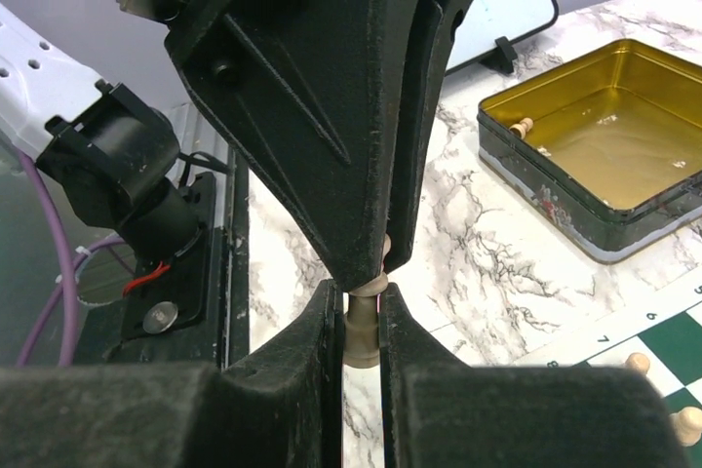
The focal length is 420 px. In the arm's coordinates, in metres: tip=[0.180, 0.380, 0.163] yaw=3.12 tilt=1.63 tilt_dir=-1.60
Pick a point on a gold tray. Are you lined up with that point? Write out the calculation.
Gold tray: at (643, 117)
Going straight down, the gripper lands at: (364, 290)
Error right in the image: about 0.232 m
Error up in the image: about 0.263 m
Image right, in the arm's axes = (cos(yaw), sin(yaw)) = (cos(3.12), sin(3.12)) = (-1.000, 0.022)
Image up, in the arm's axes = (-sin(yaw), cos(yaw)) = (-0.022, -1.000)
Move = error right * image right + error up * image up = 0.232 * (-1.000, 0.022) + 0.263 * (-0.022, -1.000) = (-0.238, -0.258) m
Target = tip + move = (0.180, 0.380) + (-0.238, -0.258) = (-0.058, 0.122) m
Length of the move = sqrt((-0.238)^2 + (-0.258)^2) = 0.351 m
Lined up (within 0.02 m)? 0.351 >= 0.02, so no
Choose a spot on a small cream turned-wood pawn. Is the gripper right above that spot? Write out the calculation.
Small cream turned-wood pawn: at (691, 421)
Going straight down, the gripper lands at: (364, 290)
Error right in the image: about 0.141 m
Error up in the image: about -0.012 m
Image right, in the arm's axes = (cos(yaw), sin(yaw)) = (cos(3.12), sin(3.12)) = (-1.000, 0.022)
Image up, in the arm's axes = (-sin(yaw), cos(yaw)) = (-0.022, -1.000)
Move = error right * image right + error up * image up = 0.141 * (-1.000, 0.022) + (-0.012) * (-0.022, -1.000) = (-0.141, 0.015) m
Target = tip + move = (0.180, 0.380) + (-0.141, 0.015) = (0.039, 0.395) m
Length of the move = sqrt((-0.141)^2 + 0.015^2) = 0.142 m
Lined up (within 0.02 m)? 0.142 >= 0.02, so no
